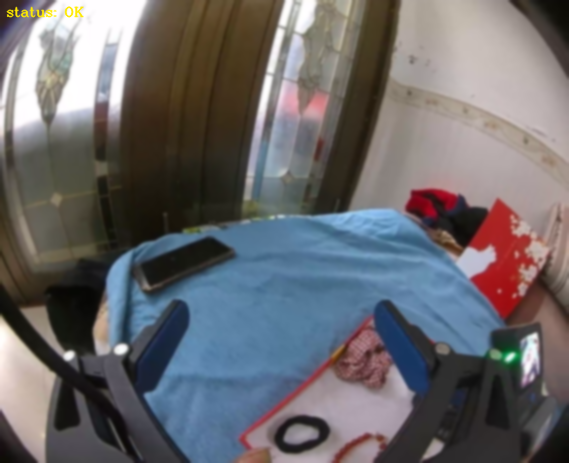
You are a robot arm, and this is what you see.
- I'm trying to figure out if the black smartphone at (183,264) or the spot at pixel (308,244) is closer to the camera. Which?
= black smartphone at (183,264)
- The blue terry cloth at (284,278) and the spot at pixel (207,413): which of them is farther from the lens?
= blue terry cloth at (284,278)
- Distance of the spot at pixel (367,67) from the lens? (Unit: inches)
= 26.1
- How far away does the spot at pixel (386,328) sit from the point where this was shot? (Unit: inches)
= 3.6
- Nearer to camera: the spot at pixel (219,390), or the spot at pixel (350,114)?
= spot at pixel (219,390)
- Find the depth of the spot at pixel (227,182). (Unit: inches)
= 27.1
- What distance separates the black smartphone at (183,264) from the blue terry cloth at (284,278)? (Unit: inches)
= 6.0
